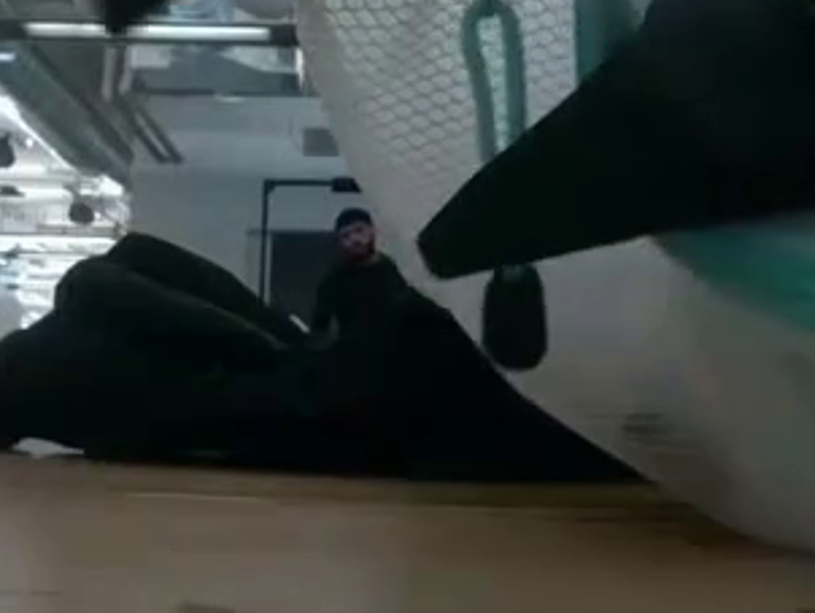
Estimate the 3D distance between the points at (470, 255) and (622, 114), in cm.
3.6
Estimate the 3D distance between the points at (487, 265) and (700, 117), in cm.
4.3
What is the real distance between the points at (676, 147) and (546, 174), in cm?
2.2
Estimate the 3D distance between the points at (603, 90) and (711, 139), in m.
0.026
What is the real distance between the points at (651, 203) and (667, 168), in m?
0.006
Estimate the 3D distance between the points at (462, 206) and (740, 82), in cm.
5.1
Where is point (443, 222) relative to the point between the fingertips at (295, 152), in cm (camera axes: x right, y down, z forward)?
2.6, 0.9, 2.0
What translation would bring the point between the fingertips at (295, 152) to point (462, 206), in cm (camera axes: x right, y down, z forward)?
3.0, 0.6, 1.9
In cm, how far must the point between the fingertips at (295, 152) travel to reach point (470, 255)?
3.6
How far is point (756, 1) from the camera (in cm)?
15.3
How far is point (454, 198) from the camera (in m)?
0.166
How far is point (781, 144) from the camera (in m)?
0.133
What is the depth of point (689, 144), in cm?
14.2
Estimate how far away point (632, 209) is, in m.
0.143
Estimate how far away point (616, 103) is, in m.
0.156
